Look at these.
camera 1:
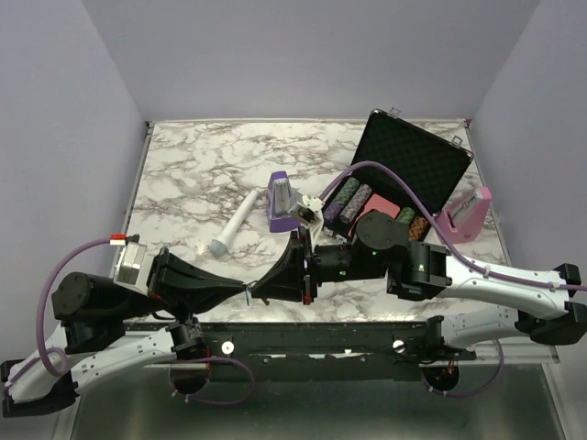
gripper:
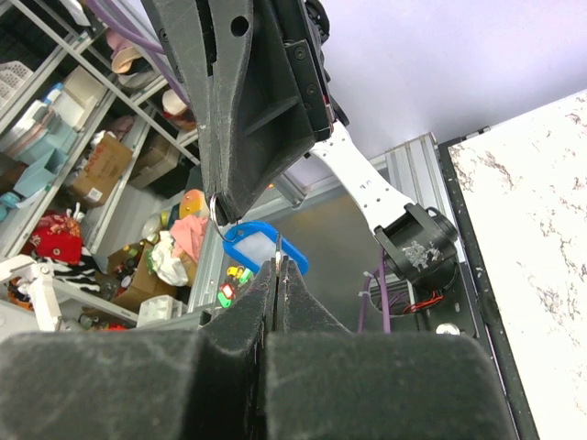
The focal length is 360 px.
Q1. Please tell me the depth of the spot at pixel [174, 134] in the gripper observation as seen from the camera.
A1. Approx. 2.56 m

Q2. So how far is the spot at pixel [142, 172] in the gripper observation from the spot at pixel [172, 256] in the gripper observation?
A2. Approx. 1.01 m

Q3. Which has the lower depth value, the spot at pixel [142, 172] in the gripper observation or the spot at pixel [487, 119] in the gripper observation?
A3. The spot at pixel [487, 119] in the gripper observation

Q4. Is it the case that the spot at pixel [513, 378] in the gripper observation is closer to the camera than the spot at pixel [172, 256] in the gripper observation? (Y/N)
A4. Y

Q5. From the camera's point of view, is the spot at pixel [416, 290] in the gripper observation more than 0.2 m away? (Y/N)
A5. Y

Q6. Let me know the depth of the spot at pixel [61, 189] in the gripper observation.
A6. Approx. 1.88 m

